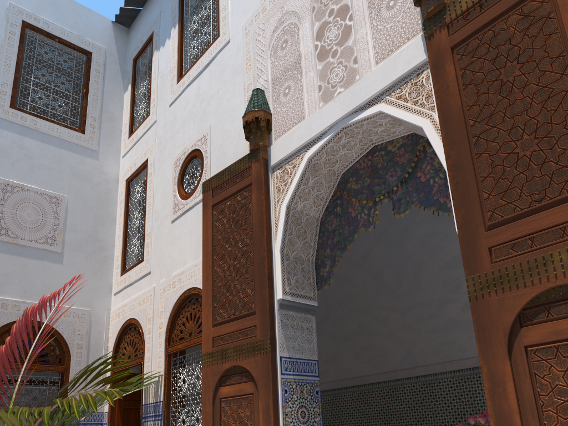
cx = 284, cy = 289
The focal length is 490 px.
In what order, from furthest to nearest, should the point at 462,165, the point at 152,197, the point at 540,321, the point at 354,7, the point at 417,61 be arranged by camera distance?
the point at 152,197
the point at 354,7
the point at 417,61
the point at 462,165
the point at 540,321

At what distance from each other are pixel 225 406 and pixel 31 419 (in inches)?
37.6

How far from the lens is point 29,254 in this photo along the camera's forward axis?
4.02 meters

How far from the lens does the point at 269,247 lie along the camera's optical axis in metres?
2.64

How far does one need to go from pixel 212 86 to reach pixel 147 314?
177 cm

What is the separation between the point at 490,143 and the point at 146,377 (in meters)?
2.55

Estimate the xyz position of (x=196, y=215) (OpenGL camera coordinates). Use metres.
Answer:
(-0.62, 0.52, -3.42)

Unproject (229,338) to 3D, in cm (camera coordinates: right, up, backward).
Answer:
(-30, -27, -270)

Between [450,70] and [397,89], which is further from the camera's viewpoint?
[397,89]

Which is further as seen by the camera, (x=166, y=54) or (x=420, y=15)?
(x=166, y=54)

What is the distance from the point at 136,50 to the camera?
498cm

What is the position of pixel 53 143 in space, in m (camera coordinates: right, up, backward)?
(-2.09, 1.33, -4.40)

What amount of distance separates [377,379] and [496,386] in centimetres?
336

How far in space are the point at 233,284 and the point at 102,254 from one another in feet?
7.16

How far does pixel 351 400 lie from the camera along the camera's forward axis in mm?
5052

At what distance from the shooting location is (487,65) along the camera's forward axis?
1.77m

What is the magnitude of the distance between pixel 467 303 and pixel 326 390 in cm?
187

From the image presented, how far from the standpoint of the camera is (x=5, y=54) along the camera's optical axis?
4.32 m

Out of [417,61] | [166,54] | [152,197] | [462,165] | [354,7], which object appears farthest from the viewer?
[166,54]

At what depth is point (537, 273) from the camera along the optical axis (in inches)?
59.5

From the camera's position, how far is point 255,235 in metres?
2.70

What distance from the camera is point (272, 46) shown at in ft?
9.89

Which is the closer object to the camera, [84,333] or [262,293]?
[262,293]
